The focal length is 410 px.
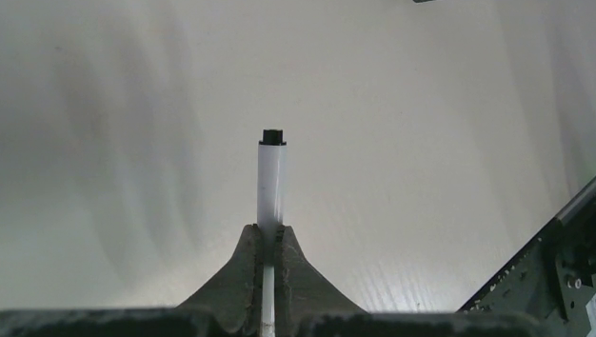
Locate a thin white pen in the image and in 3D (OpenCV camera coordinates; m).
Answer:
(270, 179), at (-0.009, 0.004, 0.139)

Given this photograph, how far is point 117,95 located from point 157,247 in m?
0.07

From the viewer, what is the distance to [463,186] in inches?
10.96

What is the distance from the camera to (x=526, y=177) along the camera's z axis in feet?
1.05

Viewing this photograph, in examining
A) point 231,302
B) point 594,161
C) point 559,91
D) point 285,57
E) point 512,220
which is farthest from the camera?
point 594,161

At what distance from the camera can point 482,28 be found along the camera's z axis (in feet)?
0.94

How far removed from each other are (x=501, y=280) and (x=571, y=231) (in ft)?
0.30

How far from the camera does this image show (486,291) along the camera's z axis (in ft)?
0.96

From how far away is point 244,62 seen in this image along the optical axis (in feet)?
0.62

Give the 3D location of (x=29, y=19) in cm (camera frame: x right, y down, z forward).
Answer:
(-9.7, -5.4, 14.3)

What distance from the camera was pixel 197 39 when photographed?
0.18 m

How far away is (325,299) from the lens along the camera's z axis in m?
0.08

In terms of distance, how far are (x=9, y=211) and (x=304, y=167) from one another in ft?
0.42

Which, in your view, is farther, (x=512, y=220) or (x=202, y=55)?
(x=512, y=220)

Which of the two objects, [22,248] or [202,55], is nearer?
[22,248]

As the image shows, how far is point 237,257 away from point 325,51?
139 millimetres

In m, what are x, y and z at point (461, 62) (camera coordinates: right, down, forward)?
(0.106, -0.069, 0.275)

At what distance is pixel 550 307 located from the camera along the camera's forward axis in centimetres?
33.7
